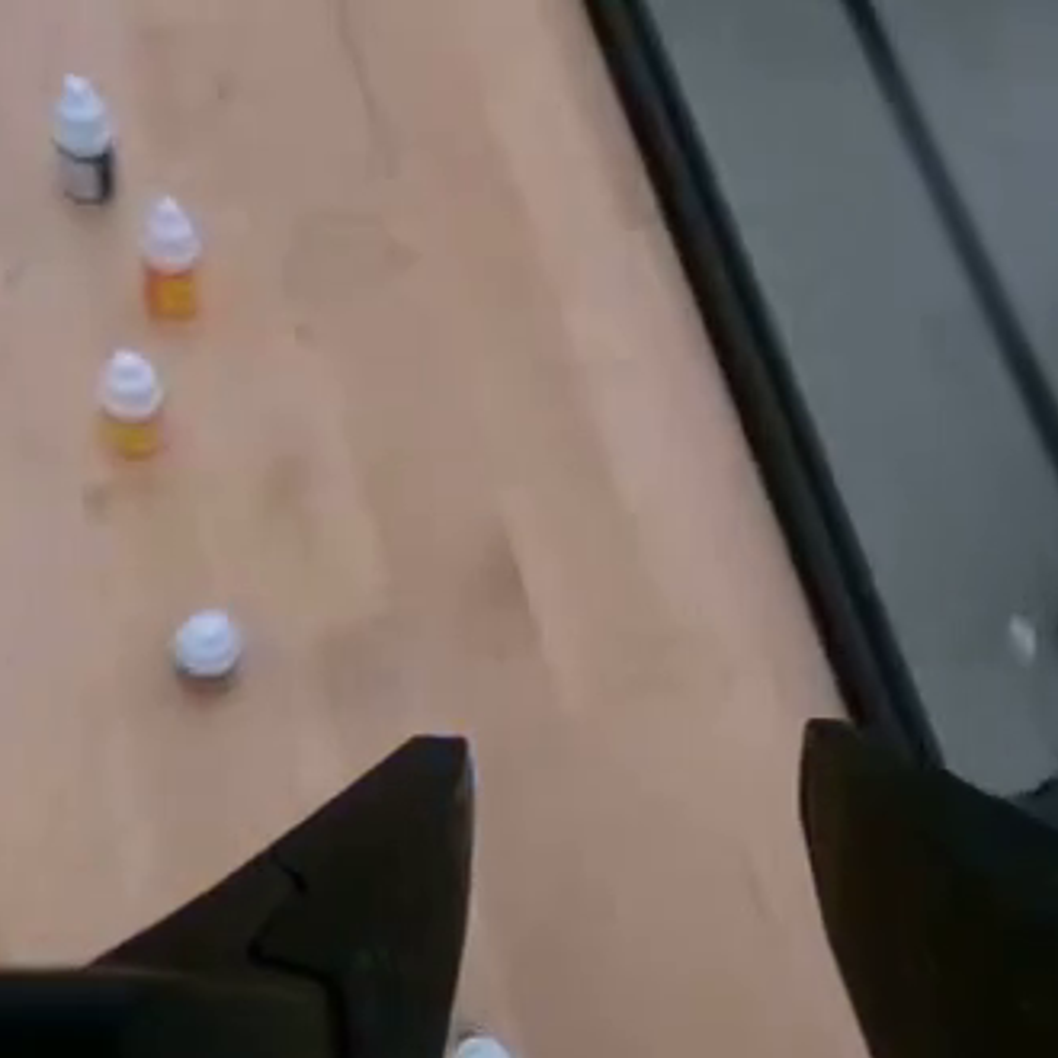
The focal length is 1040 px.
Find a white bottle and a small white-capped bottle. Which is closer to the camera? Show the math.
White bottle: at (203, 642), depth ~ 30.0 cm
Small white-capped bottle: at (81, 129), depth ~ 35.4 cm
Compare the depths: 30.0 < 35.4
Closer to the camera: white bottle
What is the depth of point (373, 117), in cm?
42.0
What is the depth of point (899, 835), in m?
0.083
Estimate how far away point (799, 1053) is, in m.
0.345
